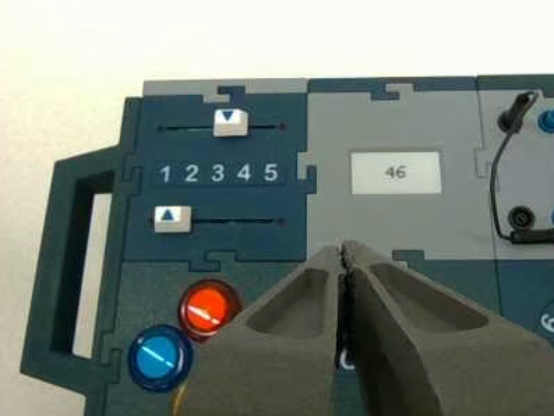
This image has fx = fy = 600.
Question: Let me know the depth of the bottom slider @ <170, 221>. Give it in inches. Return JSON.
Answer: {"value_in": 12.5}

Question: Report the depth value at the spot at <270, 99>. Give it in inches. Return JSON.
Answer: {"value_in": 13.6}

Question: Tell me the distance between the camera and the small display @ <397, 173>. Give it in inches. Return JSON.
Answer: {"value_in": 12.9}

